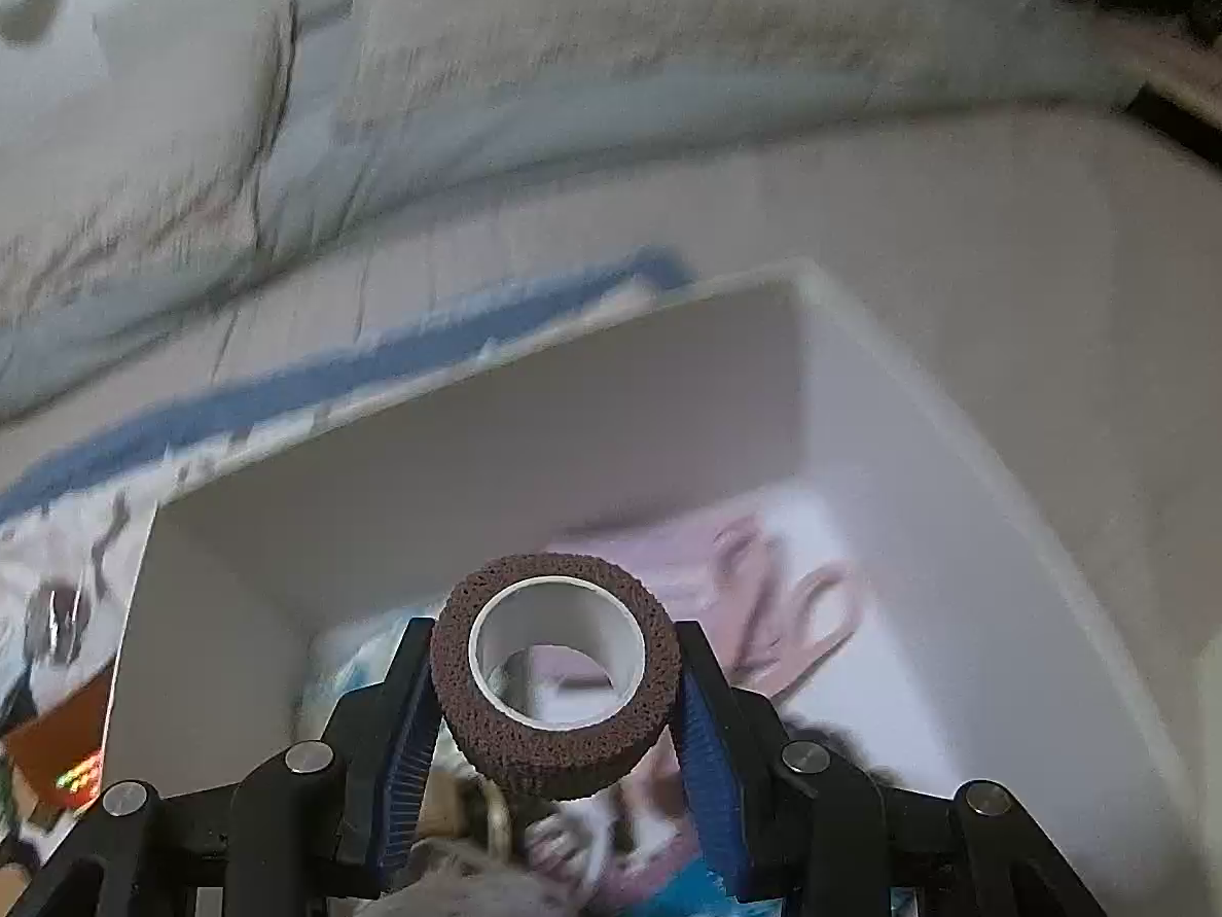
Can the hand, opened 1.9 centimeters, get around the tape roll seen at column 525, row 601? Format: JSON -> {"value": false}
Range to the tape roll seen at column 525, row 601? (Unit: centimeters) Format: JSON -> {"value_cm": 11.4}
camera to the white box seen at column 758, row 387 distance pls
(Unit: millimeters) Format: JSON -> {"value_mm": 238}
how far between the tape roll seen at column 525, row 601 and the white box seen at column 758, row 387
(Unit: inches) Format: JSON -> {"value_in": 6.4}
